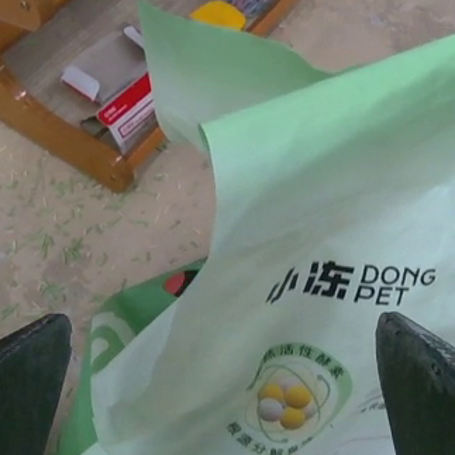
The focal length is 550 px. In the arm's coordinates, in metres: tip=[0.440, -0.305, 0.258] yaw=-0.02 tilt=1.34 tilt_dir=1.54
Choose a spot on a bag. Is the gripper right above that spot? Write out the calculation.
Bag: at (224, 437)
Spot straight below the gripper: (221, 326)
Error right in the image: about 0.002 m
Error up in the image: about -0.019 m
Image right, in the arm's axes = (cos(yaw), sin(yaw)) = (cos(-0.02), sin(-0.02)) = (1.000, -0.020)
Image up, in the arm's axes = (-sin(yaw), cos(yaw)) = (0.020, 1.000)
Move = error right * image right + error up * image up = 0.002 * (1.000, -0.020) + (-0.019) * (0.020, 1.000) = (0.002, -0.019) m
Goal = tip + move = (0.440, -0.305) + (0.002, -0.019) = (0.442, -0.324) m
Length of the move = sqrt(0.002^2 + (-0.019)^2) = 0.019 m
Lined up (within 0.02 m)? 0.019 < 0.02, so yes
